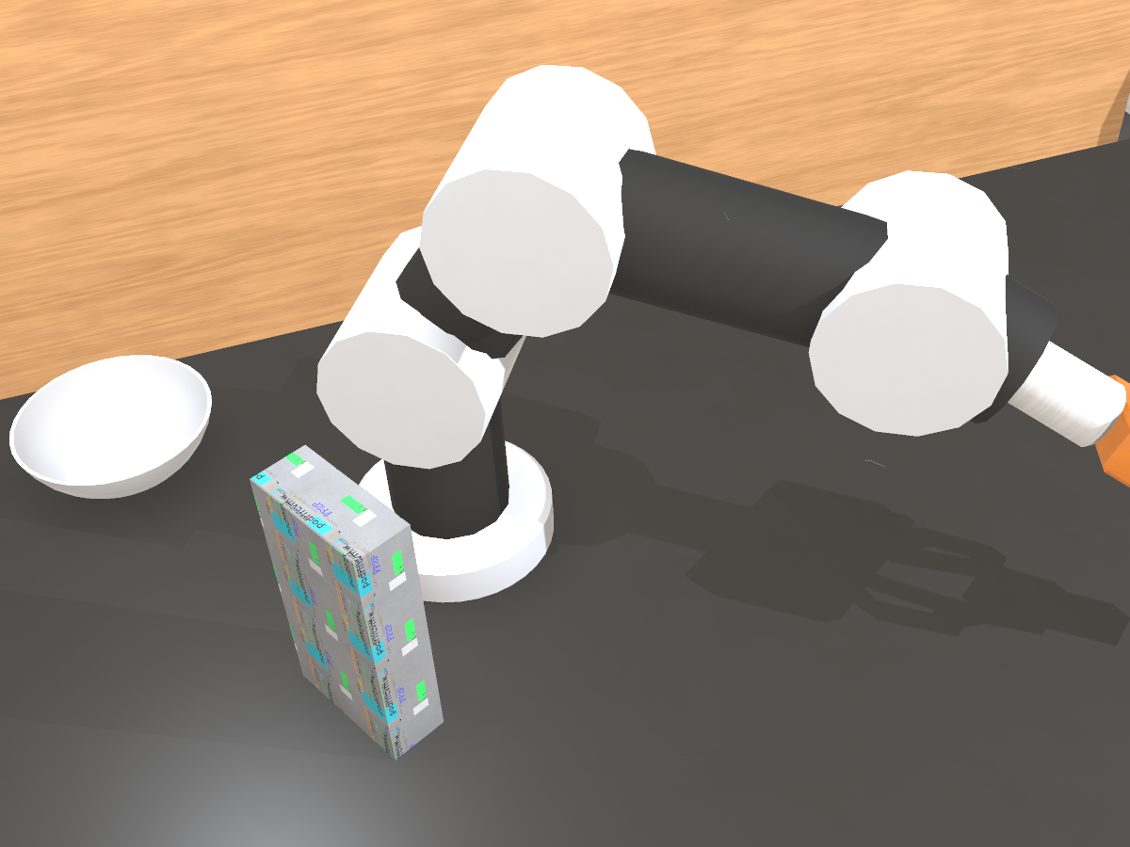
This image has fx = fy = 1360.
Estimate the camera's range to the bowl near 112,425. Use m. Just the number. 1.07
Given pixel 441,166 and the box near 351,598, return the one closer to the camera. box near 351,598
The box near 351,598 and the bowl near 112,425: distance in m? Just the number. 0.42
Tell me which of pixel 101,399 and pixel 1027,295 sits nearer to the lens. pixel 1027,295
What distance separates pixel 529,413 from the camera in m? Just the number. 1.06
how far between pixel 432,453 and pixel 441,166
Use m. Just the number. 0.47
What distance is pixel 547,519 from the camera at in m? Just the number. 0.93
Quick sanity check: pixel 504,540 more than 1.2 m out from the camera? nope
